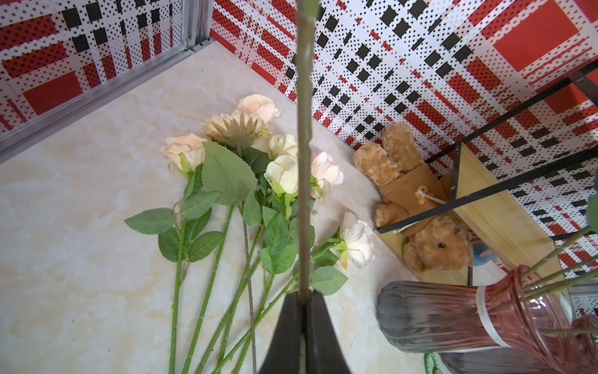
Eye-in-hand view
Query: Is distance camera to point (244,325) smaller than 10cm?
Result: no
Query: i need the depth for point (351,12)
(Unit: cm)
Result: 39cm
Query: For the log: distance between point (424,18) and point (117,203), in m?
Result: 0.54m
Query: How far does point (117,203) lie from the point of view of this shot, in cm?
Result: 27cm
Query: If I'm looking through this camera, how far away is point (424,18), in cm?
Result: 36cm
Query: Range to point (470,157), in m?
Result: 0.43m
